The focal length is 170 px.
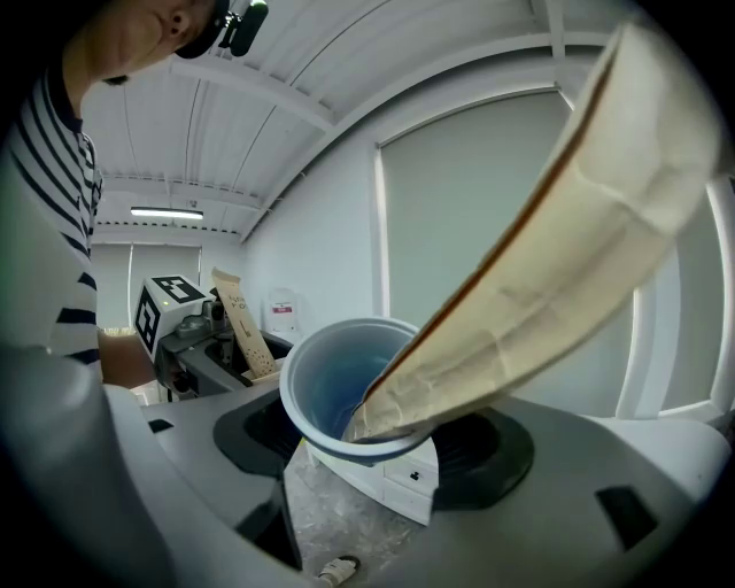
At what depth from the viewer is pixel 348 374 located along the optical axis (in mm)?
96

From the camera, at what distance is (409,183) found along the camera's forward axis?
1119mm

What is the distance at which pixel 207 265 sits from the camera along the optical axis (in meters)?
2.877

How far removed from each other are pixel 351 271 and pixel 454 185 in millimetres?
900

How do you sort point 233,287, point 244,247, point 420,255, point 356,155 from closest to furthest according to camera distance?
point 233,287
point 420,255
point 356,155
point 244,247

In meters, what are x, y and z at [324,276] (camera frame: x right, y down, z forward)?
(-0.379, -0.148, 1.461)

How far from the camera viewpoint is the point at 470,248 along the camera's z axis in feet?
2.901

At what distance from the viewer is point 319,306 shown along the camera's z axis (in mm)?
1509

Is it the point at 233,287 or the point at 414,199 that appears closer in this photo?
the point at 233,287

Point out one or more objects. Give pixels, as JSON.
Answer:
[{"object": "blue cup", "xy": [339, 386]}]

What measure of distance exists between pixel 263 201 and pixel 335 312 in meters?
2.236

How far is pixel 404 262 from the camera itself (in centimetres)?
115.6

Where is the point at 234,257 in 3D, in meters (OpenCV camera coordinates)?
(-3.055, -0.813, 3.355)

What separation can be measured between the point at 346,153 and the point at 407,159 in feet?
1.919

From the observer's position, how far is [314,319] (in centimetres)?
157.5

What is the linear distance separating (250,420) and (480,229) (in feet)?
3.667

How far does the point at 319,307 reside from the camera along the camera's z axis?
4.951 ft

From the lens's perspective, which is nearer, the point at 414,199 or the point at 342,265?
the point at 414,199
